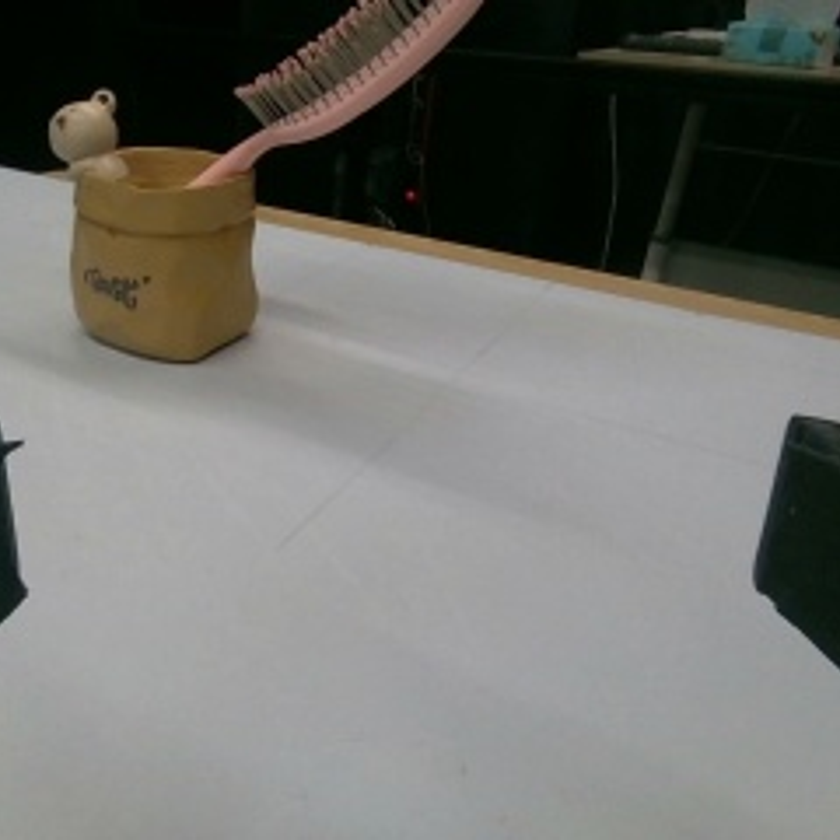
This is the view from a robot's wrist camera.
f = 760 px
- Using the pink vented hairbrush as the anchor, say whether the small tan cup is right or left of it in the image.
1: left
2: right
- 1
- Does the small tan cup come in wider than 4cm?
1: No
2: Yes
- 2
- If the robot picked up the small tan cup, which way would it have to carry it in the image to reach the pink vented hairbrush, down or up?
1: up
2: down
- 1
